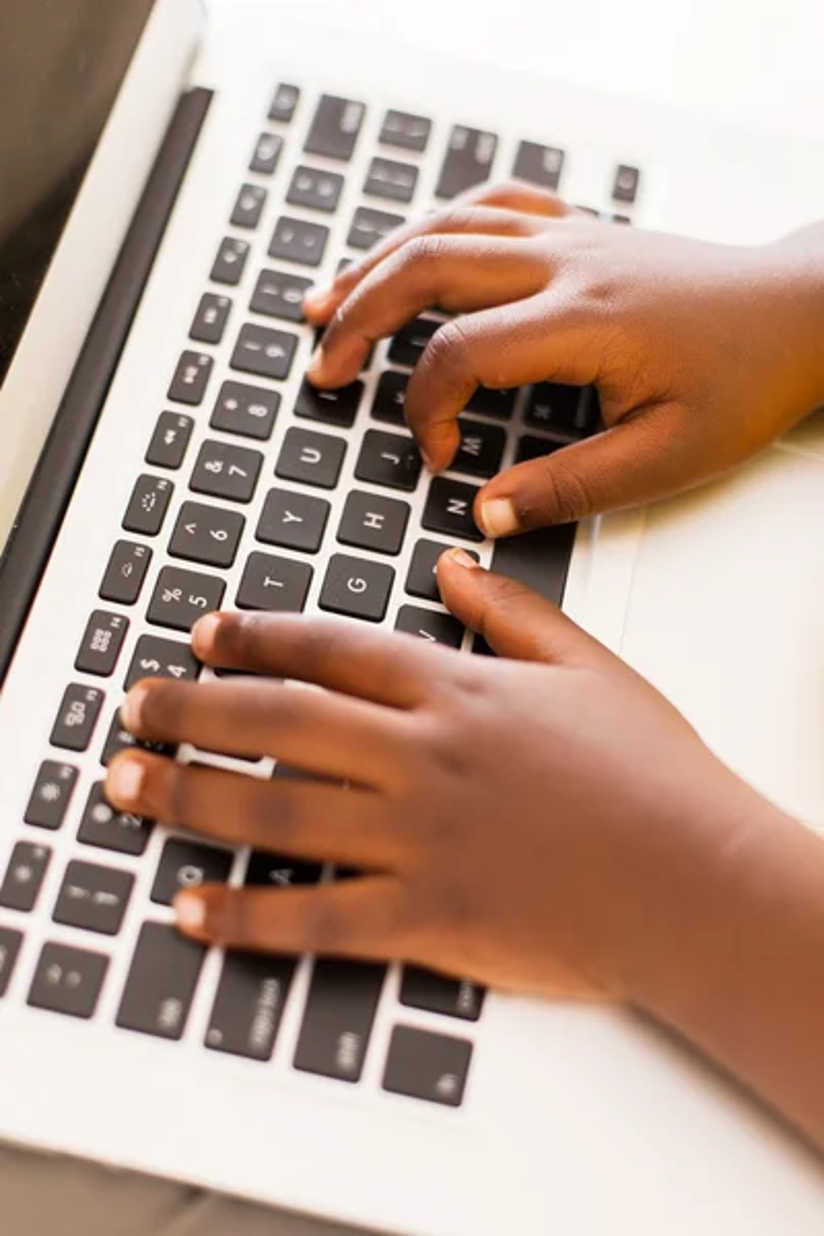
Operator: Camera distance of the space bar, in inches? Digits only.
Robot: 19.3
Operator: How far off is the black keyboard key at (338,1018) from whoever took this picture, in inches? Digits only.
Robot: 17.0
